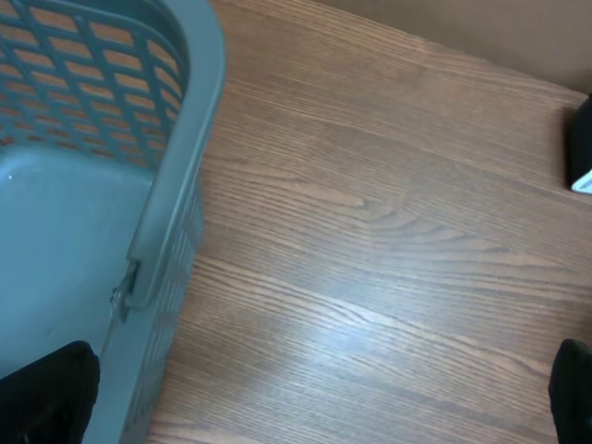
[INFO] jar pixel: jar not found
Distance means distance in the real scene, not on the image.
[INFO] dist point <421, 268> to point <546, 396>: 0.199 metres
